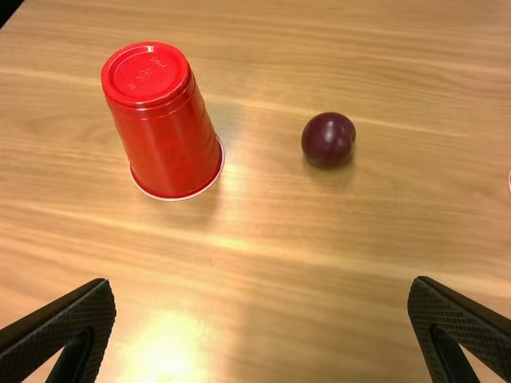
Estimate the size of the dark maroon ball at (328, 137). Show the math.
Actual size ≈ 5.2 cm
Edges: (328, 112), (328, 167)
Size in pixels = 167 - 112 = 55 px
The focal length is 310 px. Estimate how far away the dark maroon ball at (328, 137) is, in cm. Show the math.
Distance = focal length × actual size / size in pixels = 310 × 5.2 / 55 = 29.3 cm
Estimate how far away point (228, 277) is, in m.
0.265
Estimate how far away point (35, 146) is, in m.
0.319
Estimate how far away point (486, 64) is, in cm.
39.1
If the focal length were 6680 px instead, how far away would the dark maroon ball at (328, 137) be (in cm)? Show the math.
Distance = focal length × actual size / size in pixels = 6680 × 5.2 / 55 = 631.6 cm
